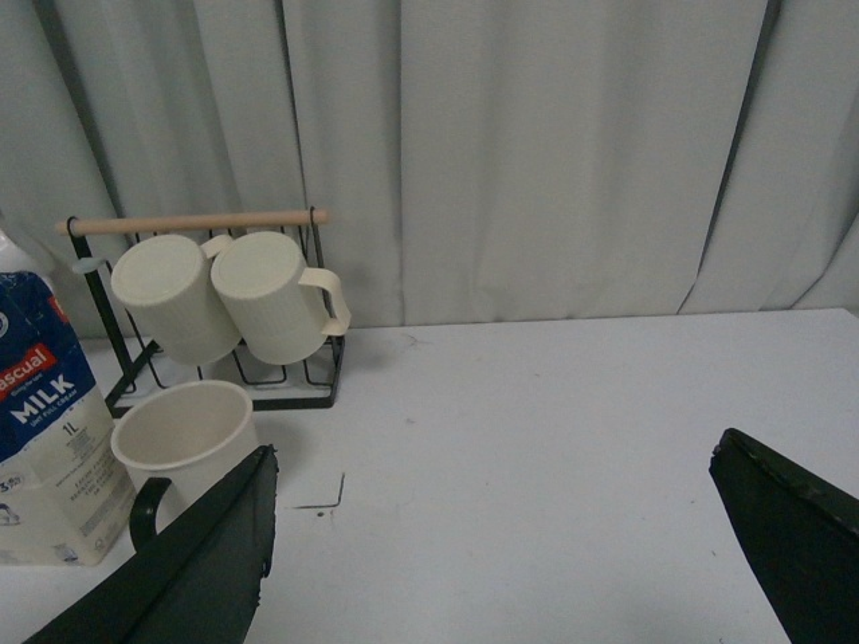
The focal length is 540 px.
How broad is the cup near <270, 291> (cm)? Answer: 9
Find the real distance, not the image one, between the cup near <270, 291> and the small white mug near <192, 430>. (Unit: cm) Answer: 13
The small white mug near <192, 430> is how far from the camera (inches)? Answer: 17
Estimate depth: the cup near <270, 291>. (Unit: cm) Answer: 42
